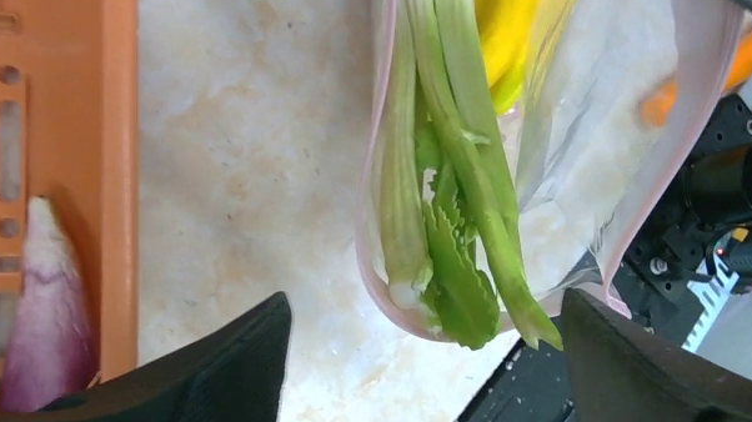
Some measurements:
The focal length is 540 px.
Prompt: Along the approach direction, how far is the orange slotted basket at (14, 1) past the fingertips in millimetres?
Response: 180 mm

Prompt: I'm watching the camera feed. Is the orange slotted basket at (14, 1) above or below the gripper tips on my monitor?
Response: above

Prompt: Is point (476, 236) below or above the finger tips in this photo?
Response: above

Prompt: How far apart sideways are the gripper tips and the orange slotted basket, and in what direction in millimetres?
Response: left 210 mm

